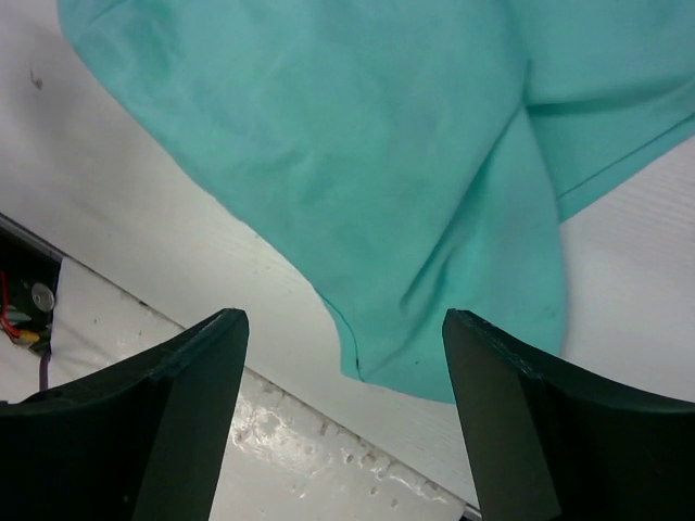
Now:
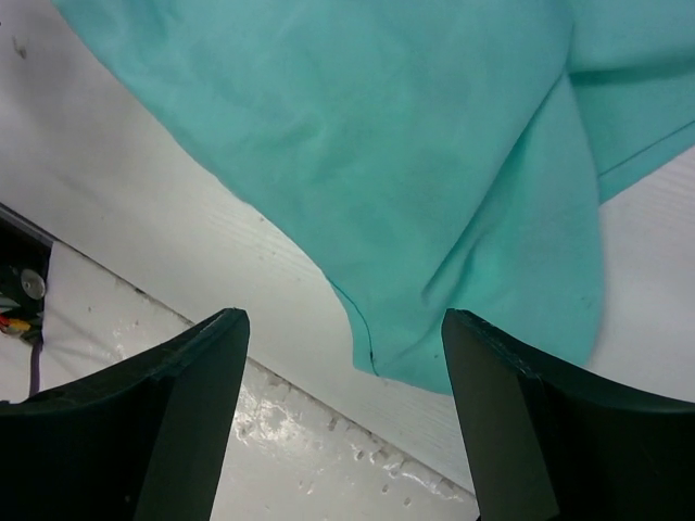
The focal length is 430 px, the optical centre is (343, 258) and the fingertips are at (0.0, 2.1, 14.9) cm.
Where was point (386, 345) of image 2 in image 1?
[371, 352]
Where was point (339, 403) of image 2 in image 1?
[329, 408]
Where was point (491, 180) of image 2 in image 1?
[458, 201]
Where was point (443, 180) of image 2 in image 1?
[416, 201]
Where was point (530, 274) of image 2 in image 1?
[499, 285]
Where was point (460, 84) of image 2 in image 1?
[430, 116]
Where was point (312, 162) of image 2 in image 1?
[301, 184]
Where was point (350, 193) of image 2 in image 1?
[334, 213]
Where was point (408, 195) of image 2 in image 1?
[386, 215]
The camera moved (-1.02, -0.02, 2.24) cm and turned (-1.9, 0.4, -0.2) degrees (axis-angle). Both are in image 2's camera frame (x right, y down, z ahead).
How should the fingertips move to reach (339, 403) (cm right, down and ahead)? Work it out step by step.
Same point in image 1: (329, 408)
Lens distortion: small
With the camera's turn undone = (329, 408) rotated by (1.9, -0.4, 0.2) degrees = (326, 392)
Shift in x = 326 - 339 = -13 px
Pixels from centre = 326 - 343 = -17 px
Depth = (focal length · move right - pixels from centre · move ahead) / shift = (430 · (-1.02) - (-17) · 2.24) / (-13) = (-438.6 - (-38.08)) / (-13) = -400.52 / (-13) = 30.8 cm
Right of the camera = (x - centre x) · depth / focal length = (339 - 343) · 30.8 / 430 = -0.3 cm
Down from the camera = (y - centre y) · depth / focal length = (403 - 258) · 30.8 / 430 = 10.4 cm
Offset = (right, down, depth) - fingertips = (-0.3, 10.4, 30.8) - (0.0, 2.1, 14.9) = (-0.3, 8.3, 15.9) cm
Would closing now pinch that exact spot? no
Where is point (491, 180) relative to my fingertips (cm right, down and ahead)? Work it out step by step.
Same point in image 1: (458, 201)
Lens distortion: small
With the camera's turn undone = (458, 201) rotated by (1.9, -0.4, 0.2) degrees = (456, 187)
Shift in x = 456 - 491 = -35 px
Pixels from centre = 456 - 343 = 113 px
Depth = (focal length · move right - pixels from centre · move ahead) / shift = (430 · (-1.02) - 113 · 2.24) / (-35) = (-438.6 - 253.12) / (-35) = -691.72 / (-35) = 19.8 cm
Right of the camera = (x - centre x) · depth / focal length = (491 - 343) · 19.8 / 430 = 6.8 cm
Down from the camera = (y - centre y) · depth / focal length = (180 - 258) · 19.8 / 430 = -3.6 cm
Offset = (right, down, depth) - fingertips = (6.8, -3.6, 19.8) - (0.0, 2.1, 14.9) = (6.8, -5.7, 4.9) cm
Would closing now pinch that exact spot? no
